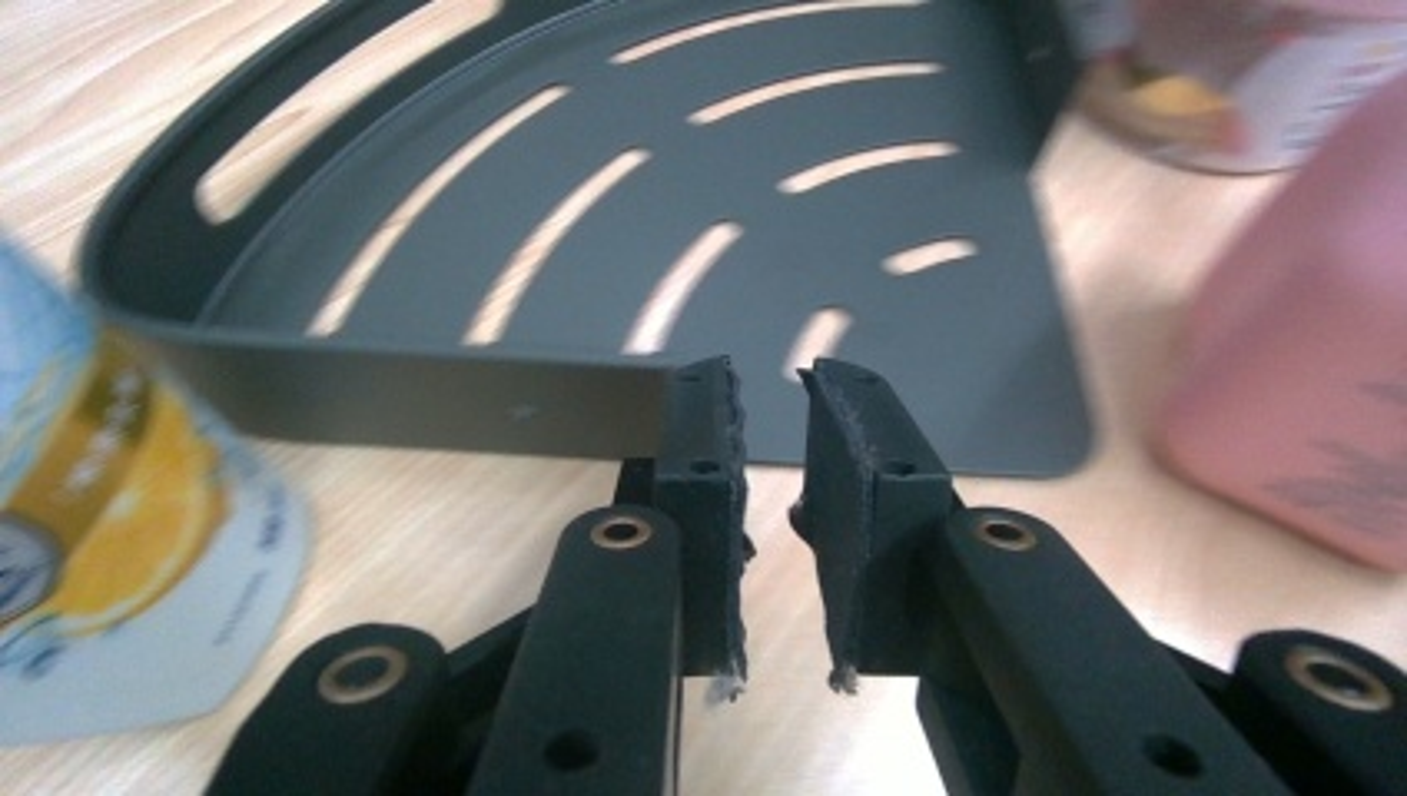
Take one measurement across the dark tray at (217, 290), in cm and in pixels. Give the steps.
Real span ≈ 22.9 cm
Edges: (87, 237), (1040, 237)
Apparent span = 1040 − 87 = 953 px
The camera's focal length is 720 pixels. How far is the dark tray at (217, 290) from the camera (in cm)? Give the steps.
Distance from the camera = focal length × real span / apparent span = 720 × 22.9 / 953 = 17.3 cm
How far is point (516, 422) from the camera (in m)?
0.15
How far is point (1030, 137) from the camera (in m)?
0.22
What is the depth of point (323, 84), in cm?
23.0
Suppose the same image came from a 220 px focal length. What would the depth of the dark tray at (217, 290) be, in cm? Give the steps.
Distance from the camera = focal length × real span / apparent span = 220 × 22.9 / 953 = 5.3 cm
